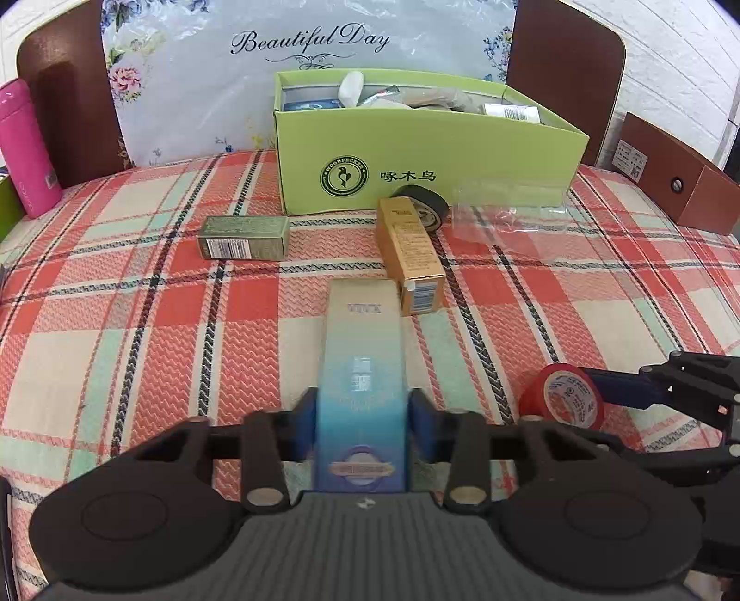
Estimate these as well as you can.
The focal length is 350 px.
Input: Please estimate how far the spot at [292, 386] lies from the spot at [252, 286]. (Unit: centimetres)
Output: It's about 7.7 centimetres.
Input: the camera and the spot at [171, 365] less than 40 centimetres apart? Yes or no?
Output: Yes
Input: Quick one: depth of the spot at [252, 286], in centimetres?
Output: 21.2 centimetres or so.
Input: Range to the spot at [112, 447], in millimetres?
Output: Roughly 133 millimetres from the viewpoint.
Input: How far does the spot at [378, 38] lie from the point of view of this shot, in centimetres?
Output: 28.8 centimetres.
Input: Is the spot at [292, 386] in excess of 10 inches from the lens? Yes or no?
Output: No
